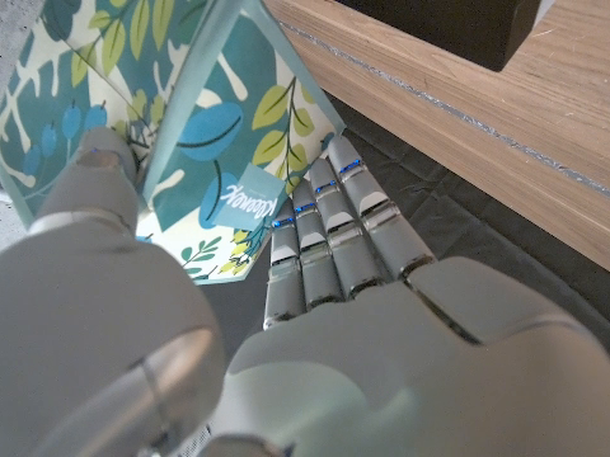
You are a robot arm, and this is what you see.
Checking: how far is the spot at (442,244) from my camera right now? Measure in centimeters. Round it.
I'd estimate 62 centimeters.
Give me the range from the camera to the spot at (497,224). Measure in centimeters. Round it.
Estimated at 58 centimeters.
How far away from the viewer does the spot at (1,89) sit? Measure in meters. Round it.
0.72 meters or so.
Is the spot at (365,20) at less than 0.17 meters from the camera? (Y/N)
N
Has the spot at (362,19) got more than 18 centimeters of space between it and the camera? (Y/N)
Y
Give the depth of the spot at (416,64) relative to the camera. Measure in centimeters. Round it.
I'd say 37 centimeters.
